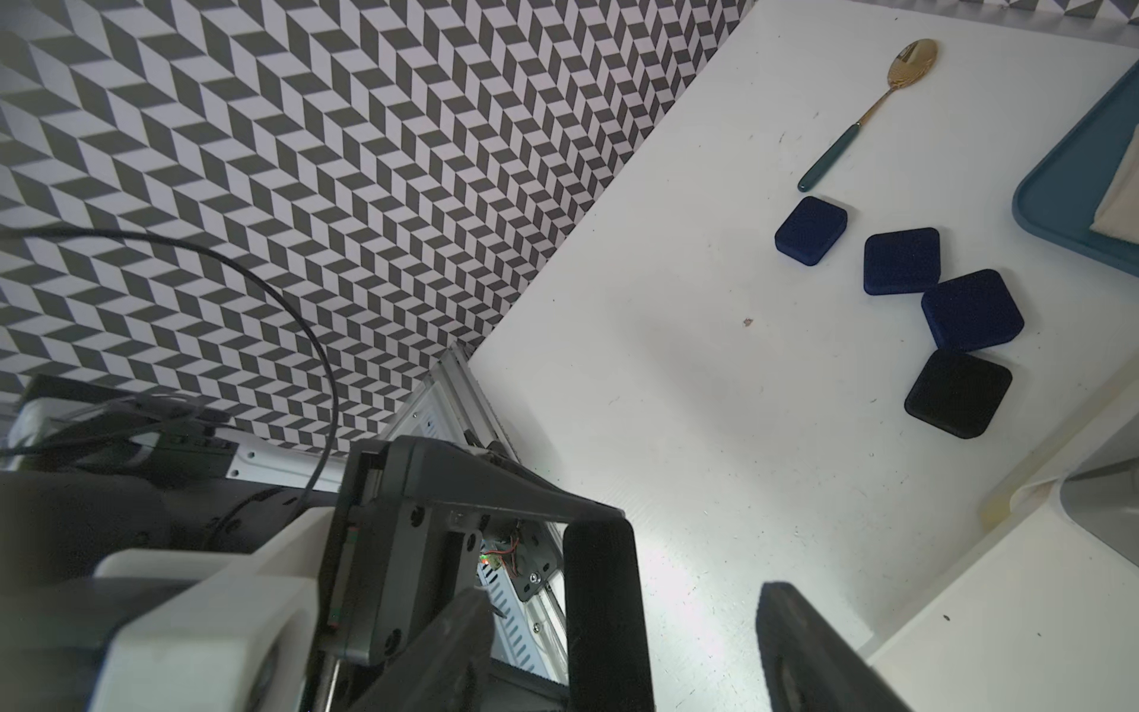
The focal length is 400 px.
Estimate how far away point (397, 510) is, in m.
0.130
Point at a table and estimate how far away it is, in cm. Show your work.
Location: (736, 416)
Opposite edges: (633, 158), (1008, 472)
Size in the image = √((1008 - 633)² + (472 - 158)²) = 489 px
True size ≈ 54.0 cm
Depth = focal length · true size / size in the image = 400 · 54.0 / 489 = 44.2 cm
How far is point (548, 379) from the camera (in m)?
0.552
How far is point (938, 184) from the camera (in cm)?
38.8
